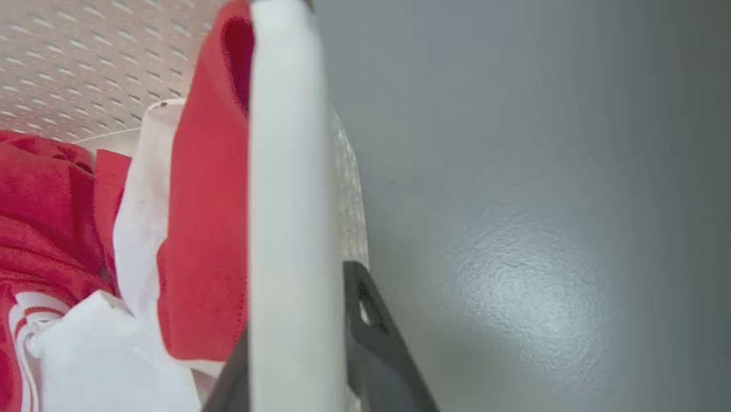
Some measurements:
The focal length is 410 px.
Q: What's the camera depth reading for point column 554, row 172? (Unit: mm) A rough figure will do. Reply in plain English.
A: 247 mm.
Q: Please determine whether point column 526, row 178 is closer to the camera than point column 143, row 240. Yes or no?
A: no
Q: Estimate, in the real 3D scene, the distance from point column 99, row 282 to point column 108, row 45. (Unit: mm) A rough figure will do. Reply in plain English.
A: Close to 107 mm.
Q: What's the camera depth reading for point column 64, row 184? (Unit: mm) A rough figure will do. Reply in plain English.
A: The depth is 171 mm.
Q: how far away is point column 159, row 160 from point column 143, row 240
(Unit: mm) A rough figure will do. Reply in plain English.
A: roughly 35 mm
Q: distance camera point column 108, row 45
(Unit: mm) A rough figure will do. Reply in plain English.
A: Close to 174 mm.
